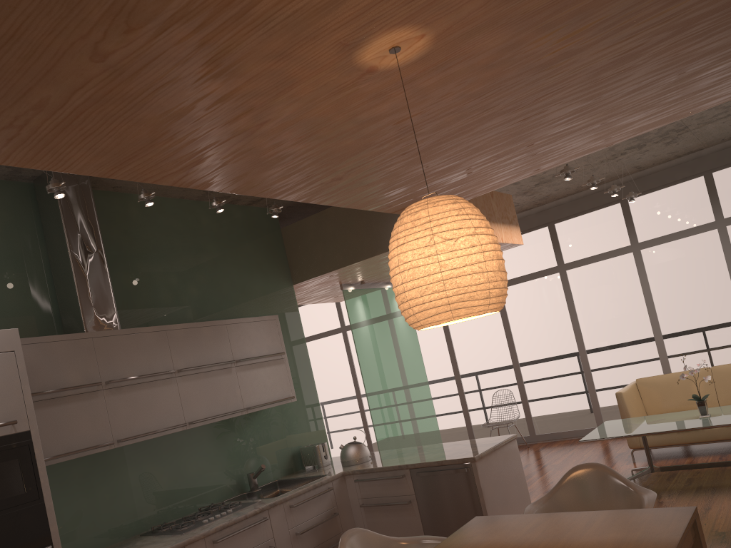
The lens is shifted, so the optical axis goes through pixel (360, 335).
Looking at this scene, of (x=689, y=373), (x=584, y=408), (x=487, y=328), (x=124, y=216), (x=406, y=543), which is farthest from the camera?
(x=487, y=328)

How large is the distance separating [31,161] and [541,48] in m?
2.14

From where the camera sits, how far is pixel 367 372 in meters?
6.89

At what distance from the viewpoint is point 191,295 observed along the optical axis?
5.16 m

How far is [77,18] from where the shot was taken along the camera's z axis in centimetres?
175

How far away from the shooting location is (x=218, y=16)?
6.19 ft

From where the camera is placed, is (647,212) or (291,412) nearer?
(291,412)

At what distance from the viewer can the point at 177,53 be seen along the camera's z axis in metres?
2.03

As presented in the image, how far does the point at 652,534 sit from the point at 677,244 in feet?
22.1

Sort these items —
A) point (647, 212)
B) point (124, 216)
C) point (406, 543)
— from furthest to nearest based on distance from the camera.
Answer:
point (647, 212) → point (124, 216) → point (406, 543)

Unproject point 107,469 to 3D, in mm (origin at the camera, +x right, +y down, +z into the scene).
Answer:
(-1718, 913, 4269)

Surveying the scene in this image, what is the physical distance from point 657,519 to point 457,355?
24.9 ft

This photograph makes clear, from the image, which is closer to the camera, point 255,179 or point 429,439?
point 255,179

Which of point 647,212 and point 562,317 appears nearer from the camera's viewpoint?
point 647,212

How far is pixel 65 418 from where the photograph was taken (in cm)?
373

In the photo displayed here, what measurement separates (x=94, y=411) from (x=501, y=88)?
9.72ft

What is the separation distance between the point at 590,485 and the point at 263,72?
2.75m

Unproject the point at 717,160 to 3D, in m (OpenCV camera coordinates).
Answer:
(4.39, -2.16, 7.76)

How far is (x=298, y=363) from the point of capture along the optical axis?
599cm

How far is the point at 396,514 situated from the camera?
483 cm

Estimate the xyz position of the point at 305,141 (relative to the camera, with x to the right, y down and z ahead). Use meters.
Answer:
(-0.27, -0.93, 3.02)

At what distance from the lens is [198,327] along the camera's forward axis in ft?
15.3

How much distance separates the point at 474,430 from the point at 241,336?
19.7ft
